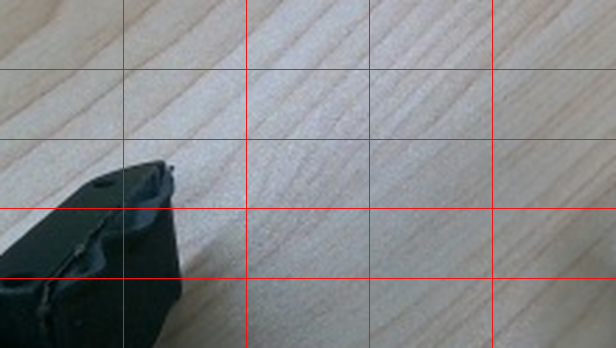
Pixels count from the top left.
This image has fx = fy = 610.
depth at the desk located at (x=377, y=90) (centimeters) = 12.0
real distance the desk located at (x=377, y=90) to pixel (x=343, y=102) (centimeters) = 0.7
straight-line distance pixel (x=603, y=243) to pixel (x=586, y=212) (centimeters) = 0.6
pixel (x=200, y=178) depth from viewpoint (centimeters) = 11.4
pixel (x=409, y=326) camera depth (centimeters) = 9.8
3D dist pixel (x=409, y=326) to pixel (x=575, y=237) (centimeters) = 3.4
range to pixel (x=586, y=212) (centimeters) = 10.5
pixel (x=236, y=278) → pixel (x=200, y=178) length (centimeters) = 2.1
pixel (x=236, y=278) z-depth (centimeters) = 10.5
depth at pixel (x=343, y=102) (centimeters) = 11.9
